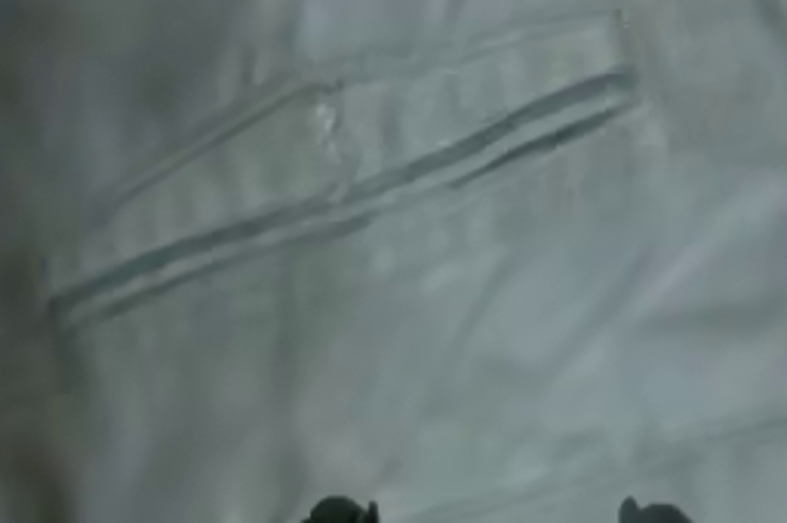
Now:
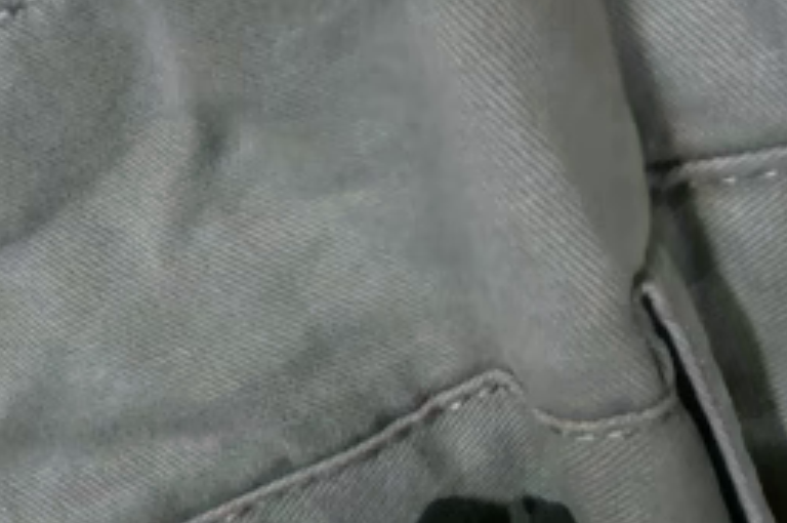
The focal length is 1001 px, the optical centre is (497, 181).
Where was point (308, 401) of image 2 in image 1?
[686, 434]
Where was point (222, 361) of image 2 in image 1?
[640, 405]
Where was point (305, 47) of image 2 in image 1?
[712, 245]
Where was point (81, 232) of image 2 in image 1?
[570, 325]
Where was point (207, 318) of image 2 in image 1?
[635, 381]
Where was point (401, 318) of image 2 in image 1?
[746, 394]
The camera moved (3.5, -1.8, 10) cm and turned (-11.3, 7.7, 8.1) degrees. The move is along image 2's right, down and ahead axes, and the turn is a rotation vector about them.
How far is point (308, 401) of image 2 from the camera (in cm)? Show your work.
Same point in image 1: (686, 434)
Lens distortion: small
Corrected for the turn = (686, 434) rotated by (11.3, -7.7, -8.1) degrees = (565, 211)
Shift in x = 565 - 308 = 257 px
Pixels from centre = 565 - 497 = 68 px
Depth = (focal length × move right - pixels from centre × move ahead) / shift = (1001 × 3.5 - 68 × 10) / 257 = (3503.5 - 680) / 257 = 2823.5 / 257 = 11.0 cm
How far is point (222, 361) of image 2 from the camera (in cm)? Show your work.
Same point in image 1: (640, 405)
Lens distortion: small
Corrected for the turn = (640, 405) rotated by (11.3, -7.7, -8.1) degrees = (518, 191)
Shift in x = 518 - 222 = 296 px
Pixels from centre = 518 - 497 = 21 px
Depth = (focal length × move right - pixels from centre × move ahead) / shift = (1001 × 3.5 - 21 × 10) / 296 = (3503.5 - 210) / 296 = 3293.5 / 296 = 11.1 cm
